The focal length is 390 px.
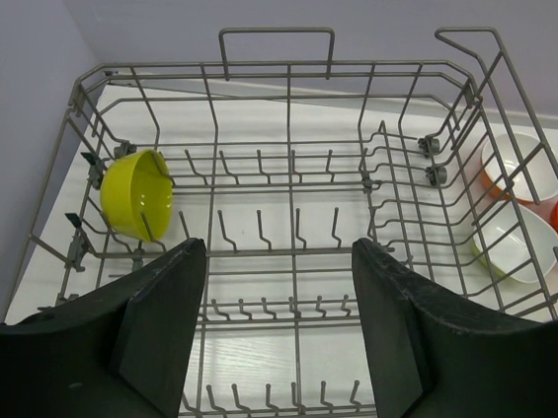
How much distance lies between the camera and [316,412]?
16.33 inches

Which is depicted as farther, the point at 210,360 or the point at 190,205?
the point at 190,205

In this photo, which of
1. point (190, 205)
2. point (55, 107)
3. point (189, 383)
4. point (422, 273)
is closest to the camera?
point (189, 383)

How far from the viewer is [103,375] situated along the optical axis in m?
0.075

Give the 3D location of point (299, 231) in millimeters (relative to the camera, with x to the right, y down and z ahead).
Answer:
(28, 29, 512)

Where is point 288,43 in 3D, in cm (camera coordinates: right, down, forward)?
(1.5, -25.1, 58.2)

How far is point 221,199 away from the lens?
1.755ft

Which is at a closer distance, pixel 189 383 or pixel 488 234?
pixel 189 383

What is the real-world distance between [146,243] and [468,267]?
416mm

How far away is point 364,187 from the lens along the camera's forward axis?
1.758 feet

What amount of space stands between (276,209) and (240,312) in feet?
0.472

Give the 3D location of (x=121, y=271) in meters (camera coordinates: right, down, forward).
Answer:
(-0.196, 0.078, 0.490)

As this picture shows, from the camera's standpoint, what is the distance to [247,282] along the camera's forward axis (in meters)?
0.481

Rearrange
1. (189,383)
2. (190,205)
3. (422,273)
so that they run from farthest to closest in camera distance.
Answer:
1. (190,205)
2. (422,273)
3. (189,383)

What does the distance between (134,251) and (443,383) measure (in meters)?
0.477

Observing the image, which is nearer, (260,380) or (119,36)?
(260,380)

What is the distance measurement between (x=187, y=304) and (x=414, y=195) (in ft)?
1.517

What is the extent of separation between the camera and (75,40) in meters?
0.610

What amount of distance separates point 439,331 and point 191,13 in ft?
1.983

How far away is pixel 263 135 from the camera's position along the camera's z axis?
1.933 feet

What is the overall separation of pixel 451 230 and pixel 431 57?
26.4cm

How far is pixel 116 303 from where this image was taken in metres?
0.085

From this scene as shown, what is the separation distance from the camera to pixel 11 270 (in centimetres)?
52.5
